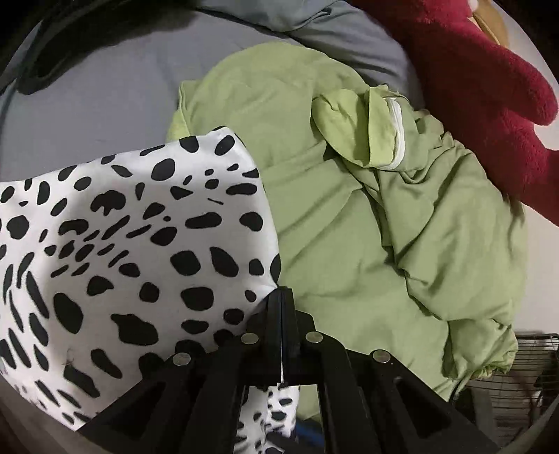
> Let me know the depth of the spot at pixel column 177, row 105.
The photo places the spot at pixel column 177, row 105 at a depth of 11.8 cm.
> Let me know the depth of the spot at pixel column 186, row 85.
The photo places the spot at pixel column 186, row 85 at a depth of 11.8 cm.
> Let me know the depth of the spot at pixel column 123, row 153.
The photo places the spot at pixel column 123, row 153 at a depth of 9.6 cm.
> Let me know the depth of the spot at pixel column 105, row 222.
The photo places the spot at pixel column 105, row 222 at a depth of 8.8 cm.
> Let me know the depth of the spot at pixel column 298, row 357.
The photo places the spot at pixel column 298, row 357 at a depth of 6.5 cm.
